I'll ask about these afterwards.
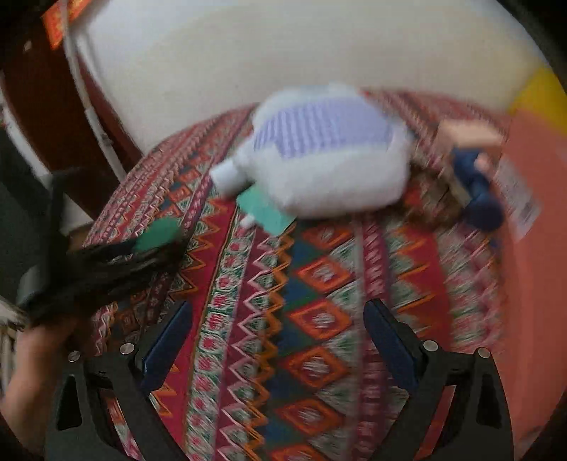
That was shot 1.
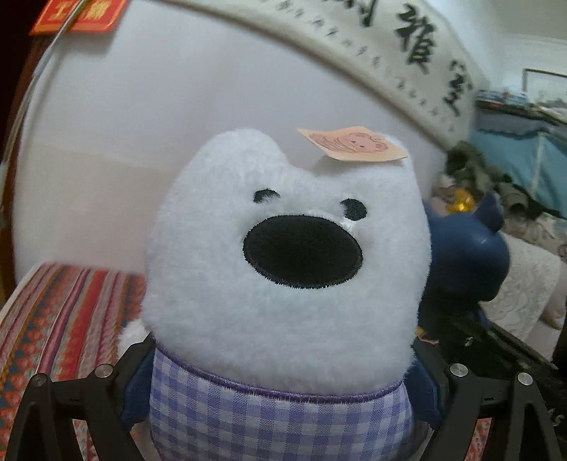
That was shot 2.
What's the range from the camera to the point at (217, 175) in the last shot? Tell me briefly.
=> Roughly 88 mm.
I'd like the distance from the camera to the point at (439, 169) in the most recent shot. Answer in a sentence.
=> The depth is 1132 mm.
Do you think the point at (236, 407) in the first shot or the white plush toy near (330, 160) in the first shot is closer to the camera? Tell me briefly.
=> Should be the point at (236, 407) in the first shot.
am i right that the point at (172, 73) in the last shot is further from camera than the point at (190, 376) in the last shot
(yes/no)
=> yes
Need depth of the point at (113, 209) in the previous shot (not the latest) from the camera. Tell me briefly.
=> Roughly 320 mm from the viewpoint.
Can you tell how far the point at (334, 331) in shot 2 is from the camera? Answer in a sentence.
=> I'd estimate 66 mm.
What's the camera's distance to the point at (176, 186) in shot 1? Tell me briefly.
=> Roughly 295 mm from the viewpoint.
